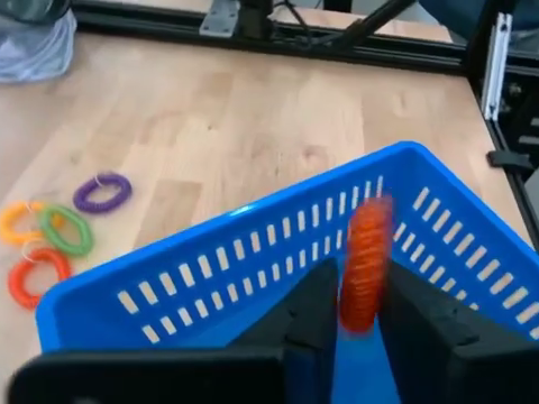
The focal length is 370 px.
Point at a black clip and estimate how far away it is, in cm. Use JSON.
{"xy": [503, 158], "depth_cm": 47.6}
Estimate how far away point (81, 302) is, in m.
0.116
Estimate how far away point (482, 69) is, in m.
0.572
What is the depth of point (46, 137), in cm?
41.8
